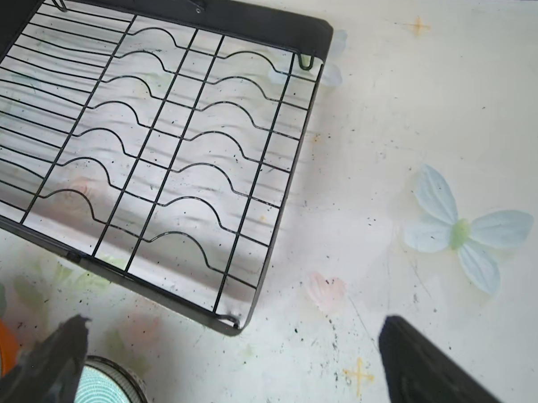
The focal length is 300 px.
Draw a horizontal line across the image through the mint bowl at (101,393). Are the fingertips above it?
Yes.
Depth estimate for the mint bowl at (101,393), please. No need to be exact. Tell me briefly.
Estimated at 0.20m.
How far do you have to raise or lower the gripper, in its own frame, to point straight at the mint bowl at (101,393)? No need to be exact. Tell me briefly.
Should be 0.14m down.
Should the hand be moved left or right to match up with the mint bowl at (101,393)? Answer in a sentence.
For the mint bowl at (101,393), it's left.
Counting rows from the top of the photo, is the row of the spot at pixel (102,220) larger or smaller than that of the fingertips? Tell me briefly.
The row number is smaller for the spot at pixel (102,220).
